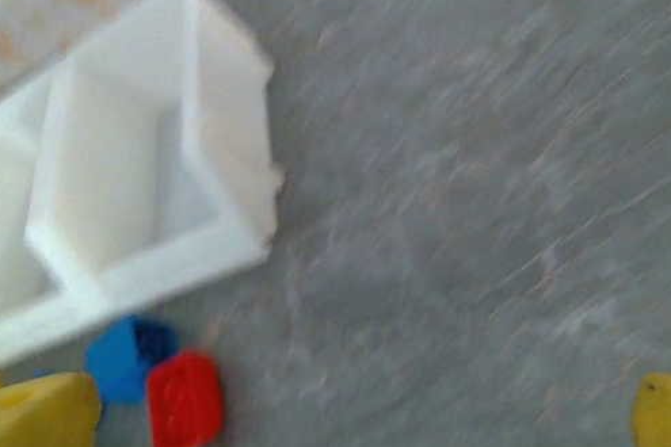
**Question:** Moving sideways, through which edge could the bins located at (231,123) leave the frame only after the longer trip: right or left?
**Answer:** right

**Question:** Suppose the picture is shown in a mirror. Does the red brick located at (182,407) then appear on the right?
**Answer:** yes

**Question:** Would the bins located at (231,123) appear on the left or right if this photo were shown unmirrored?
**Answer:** left

